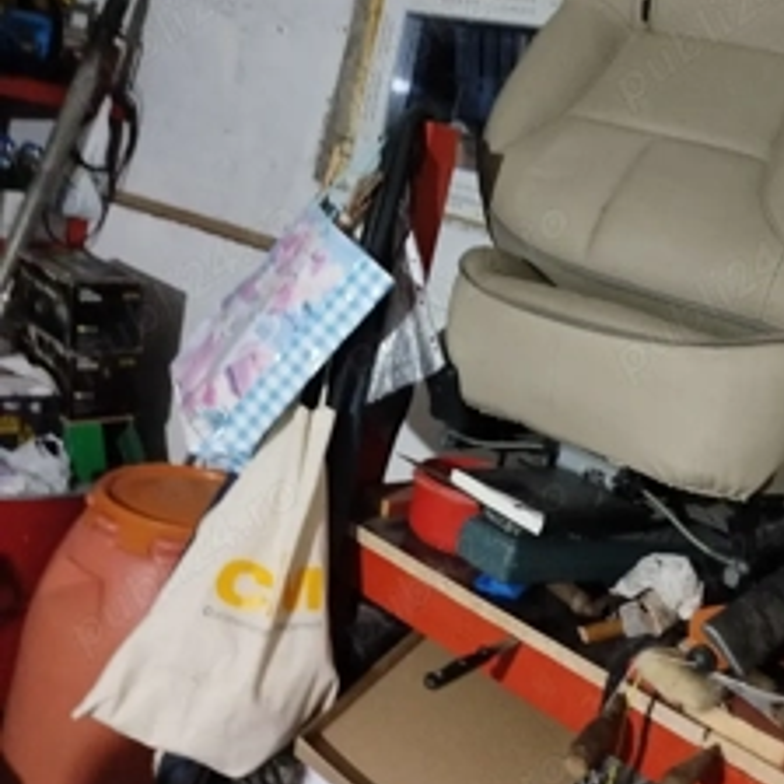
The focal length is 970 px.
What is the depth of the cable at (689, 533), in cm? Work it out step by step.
Edges: (641, 493), (743, 571)
Real span ≈ 15.2 cm
Apparent span = sqrt((743 - 641)^2 + (571 - 493)^2) = 128 px
Depth = focal length * real span / apparent span = 970 * 15.2 / 128 = 115.2 cm
